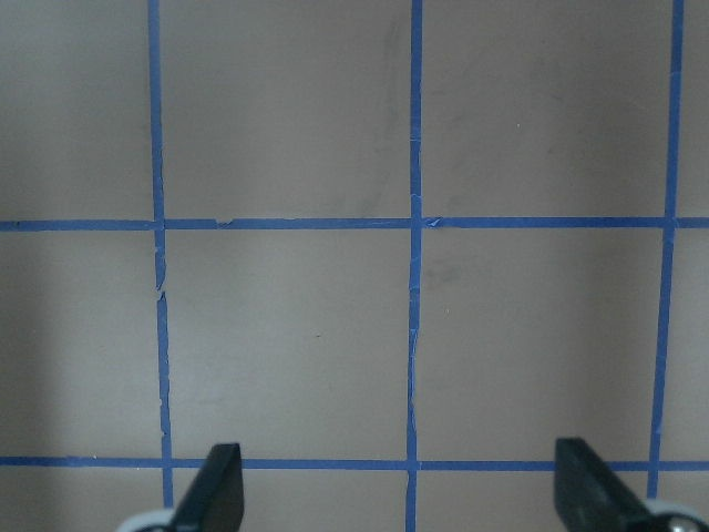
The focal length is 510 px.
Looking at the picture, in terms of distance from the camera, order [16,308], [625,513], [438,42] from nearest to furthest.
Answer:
1. [625,513]
2. [438,42]
3. [16,308]

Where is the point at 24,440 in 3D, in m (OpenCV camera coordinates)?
(-0.330, 0.172, 0.510)

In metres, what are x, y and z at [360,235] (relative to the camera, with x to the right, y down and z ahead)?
(0.004, -0.030, 0.484)

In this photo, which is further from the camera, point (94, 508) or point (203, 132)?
point (94, 508)

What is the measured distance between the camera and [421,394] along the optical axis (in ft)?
1.63

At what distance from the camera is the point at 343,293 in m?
0.49

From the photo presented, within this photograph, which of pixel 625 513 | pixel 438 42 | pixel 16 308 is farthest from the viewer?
pixel 16 308

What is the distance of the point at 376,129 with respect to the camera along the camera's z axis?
0.47 metres

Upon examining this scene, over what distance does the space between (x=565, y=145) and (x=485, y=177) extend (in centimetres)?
7.8

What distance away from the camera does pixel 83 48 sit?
47.3cm

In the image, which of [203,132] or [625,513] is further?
[203,132]

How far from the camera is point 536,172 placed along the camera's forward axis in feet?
1.56

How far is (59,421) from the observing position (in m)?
0.51

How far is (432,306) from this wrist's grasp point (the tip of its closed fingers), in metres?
0.34

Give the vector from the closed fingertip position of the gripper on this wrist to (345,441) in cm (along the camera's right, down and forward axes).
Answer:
(-2.3, 11.2, 34.3)

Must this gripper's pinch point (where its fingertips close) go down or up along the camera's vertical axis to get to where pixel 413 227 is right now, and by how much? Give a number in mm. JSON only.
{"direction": "up", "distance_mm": 95}

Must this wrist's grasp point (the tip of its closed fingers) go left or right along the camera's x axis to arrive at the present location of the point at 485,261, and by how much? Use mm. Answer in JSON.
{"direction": "right", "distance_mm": 110}

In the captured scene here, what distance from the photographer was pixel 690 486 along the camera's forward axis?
499 mm

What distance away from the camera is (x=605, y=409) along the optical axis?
495mm

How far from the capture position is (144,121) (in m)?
0.48

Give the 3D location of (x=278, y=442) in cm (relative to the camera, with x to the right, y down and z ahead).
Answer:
(-7.6, 17.2, 50.5)

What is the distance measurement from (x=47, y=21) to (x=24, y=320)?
0.927 ft

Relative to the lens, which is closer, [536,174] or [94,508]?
[536,174]

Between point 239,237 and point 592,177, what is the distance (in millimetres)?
332

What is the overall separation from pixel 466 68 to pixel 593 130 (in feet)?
0.42

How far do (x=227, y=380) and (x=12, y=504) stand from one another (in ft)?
0.85

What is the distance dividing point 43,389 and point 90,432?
0.204ft
